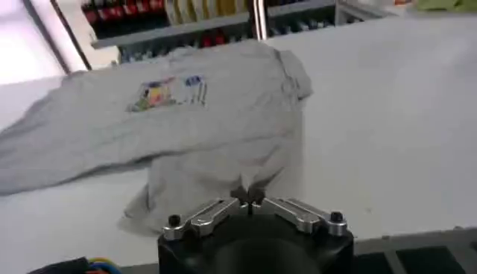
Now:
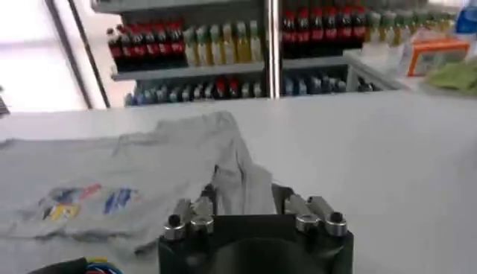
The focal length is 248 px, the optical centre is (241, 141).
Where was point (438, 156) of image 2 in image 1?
[424, 69]
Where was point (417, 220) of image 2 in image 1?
[403, 120]
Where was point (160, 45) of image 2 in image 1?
[138, 4]
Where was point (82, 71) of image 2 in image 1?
[59, 45]
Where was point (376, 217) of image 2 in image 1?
[366, 123]
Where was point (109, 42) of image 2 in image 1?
[83, 6]
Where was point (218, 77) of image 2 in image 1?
[203, 33]
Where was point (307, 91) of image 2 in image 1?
hidden
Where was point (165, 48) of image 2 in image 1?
[143, 7]
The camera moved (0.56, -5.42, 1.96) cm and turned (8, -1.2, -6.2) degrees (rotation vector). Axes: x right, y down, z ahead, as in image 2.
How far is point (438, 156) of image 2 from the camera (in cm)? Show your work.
Same point in image 1: (424, 69)
Lens distortion: small
Corrected for the turn = (424, 69) rotated by (-8, 1.2, 6.2) degrees = (432, 124)
Shift in y = 124 - 156 = -32 px
Pixels from centre = 124 - 141 = -17 px
Depth = (focal length * move down - pixels from centre * move ahead) / shift = (248 * (-5.42) - (-17) * 1.96) / (-32) = (-1344.16 - (-33.32)) / (-32) = -1310.84 / (-32) = 41.0 cm
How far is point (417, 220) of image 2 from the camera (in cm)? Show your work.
Same point in image 1: (403, 120)
Lens distortion: small
Corrected for the turn = (403, 120) rotated by (-8, 1.2, 6.2) degrees = (410, 173)
Shift in y = 173 - 220 = -47 px
Pixels from centre = 173 - 141 = 32 px
Depth = (focal length * move down - pixels from centre * move ahead) / shift = (248 * (-5.42) - 32 * 1.96) / (-47) = (-1344.16 - 62.72) / (-47) = -1406.88 / (-47) = 29.9 cm
